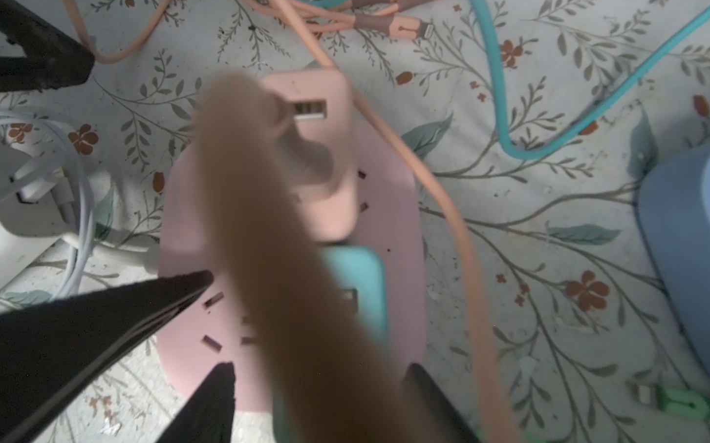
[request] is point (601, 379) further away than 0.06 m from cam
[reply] Yes
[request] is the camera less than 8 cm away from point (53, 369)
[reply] Yes
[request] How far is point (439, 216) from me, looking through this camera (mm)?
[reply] Maybe 153 mm.
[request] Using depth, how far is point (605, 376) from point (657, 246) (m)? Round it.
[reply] ~0.05 m
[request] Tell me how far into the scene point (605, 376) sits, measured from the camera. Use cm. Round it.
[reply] Close to 15 cm.
